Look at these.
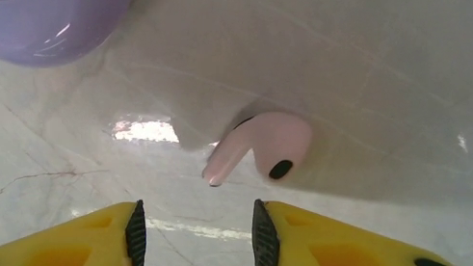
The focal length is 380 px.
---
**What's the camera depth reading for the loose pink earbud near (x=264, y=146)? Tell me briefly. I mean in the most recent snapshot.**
Around 0.086 m.

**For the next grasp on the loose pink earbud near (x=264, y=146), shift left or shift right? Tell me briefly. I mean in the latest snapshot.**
My answer: right.

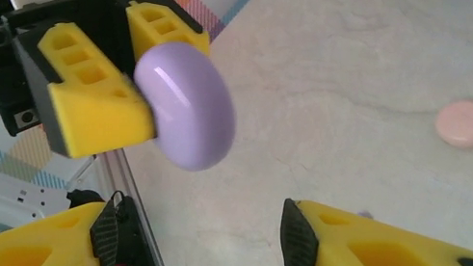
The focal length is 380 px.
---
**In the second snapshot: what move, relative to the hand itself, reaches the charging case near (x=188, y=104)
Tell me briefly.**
The fingertips need to go 0.003 m left, 0.009 m up and 0.041 m forward.

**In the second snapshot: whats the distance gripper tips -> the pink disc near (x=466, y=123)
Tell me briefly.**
I estimate 0.383 m.

